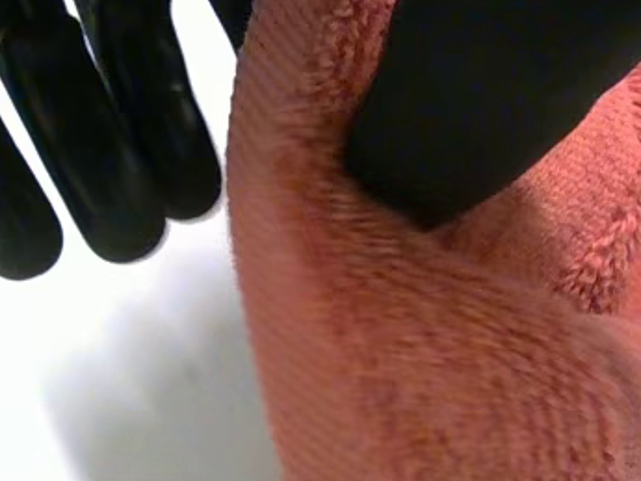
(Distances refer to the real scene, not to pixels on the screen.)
The distance of the spot at pixel <54, 292> from the spot at pixel <91, 409> is about 64 mm.
In this image, the depth of the spot at pixel <91, 409> is roughly 206 mm.
The actual distance between the spot at pixel <203, 56> and the spot at pixel <197, 283> is close to 158 mm.
Subtracting the depth of the spot at pixel <196, 468> from that of the spot at pixel <62, 307> gives 66 mm.
The distance from the camera to the spot at pixel <203, 56> comes out to 350 mm.
The camera sees the spot at pixel <54, 292> at a depth of 253 mm.
Between the spot at pixel <264, 415> and the spot at pixel <197, 283>, the one closer to the camera is the spot at pixel <264, 415>.
